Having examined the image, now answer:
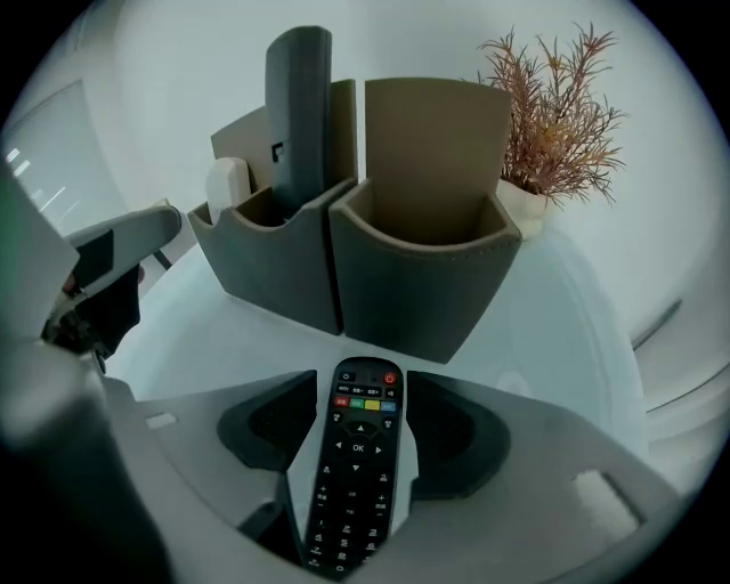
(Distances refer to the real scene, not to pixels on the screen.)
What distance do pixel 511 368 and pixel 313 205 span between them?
17.7 cm

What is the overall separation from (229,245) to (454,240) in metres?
0.167

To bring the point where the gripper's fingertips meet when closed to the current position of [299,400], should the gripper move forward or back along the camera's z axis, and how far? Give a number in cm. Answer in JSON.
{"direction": "back", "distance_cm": 3.7}

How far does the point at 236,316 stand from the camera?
0.517 ft

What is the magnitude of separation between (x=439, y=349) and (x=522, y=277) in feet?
0.532

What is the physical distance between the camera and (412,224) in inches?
4.28

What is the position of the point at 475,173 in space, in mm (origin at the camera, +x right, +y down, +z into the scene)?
(62, -65, 76)

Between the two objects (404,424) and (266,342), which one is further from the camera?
(266,342)

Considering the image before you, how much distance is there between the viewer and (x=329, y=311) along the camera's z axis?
0.389 ft

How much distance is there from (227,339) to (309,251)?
136 millimetres

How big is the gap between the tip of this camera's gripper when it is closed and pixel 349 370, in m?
0.003

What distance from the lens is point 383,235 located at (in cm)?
7.3

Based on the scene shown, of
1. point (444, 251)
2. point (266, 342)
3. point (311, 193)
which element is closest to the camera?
point (444, 251)

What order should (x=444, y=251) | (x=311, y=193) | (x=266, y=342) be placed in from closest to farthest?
(x=444, y=251) < (x=311, y=193) < (x=266, y=342)

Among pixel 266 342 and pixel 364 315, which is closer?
pixel 364 315

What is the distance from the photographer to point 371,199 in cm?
10.1

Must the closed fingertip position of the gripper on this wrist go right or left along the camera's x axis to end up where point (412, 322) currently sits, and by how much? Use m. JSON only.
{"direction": "right", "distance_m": 0.035}

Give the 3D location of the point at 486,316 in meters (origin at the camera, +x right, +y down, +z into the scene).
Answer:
(0.113, 0.025, 0.139)

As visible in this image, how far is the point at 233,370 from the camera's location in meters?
0.121

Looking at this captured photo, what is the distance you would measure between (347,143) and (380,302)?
0.100m

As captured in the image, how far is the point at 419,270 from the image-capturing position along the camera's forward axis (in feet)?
0.246

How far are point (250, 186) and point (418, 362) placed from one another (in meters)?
0.207

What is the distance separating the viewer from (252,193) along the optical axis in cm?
13.1

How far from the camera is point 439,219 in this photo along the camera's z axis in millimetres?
100

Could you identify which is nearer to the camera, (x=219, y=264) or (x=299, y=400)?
(x=299, y=400)

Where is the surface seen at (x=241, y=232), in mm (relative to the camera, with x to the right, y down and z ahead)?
(-84, -39, 100)

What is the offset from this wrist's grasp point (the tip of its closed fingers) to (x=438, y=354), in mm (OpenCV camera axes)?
(59, -8, 4)
